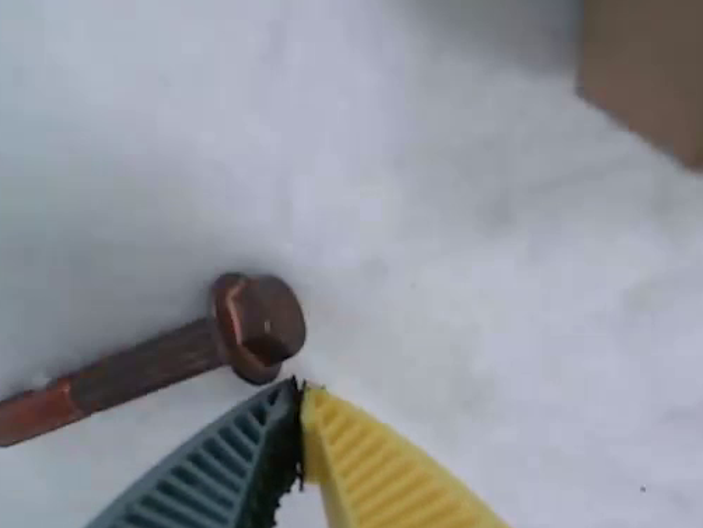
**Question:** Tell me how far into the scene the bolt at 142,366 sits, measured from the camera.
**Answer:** Roughly 4.7 in.

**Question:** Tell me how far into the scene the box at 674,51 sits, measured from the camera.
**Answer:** Roughly 2.9 in.

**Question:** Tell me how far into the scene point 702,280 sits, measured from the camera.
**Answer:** Roughly 4.7 in.

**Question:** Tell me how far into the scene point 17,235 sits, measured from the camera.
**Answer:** Roughly 4.4 in.

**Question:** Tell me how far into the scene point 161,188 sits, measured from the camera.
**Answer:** Roughly 4.3 in.

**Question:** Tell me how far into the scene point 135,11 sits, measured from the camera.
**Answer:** Roughly 3.8 in.

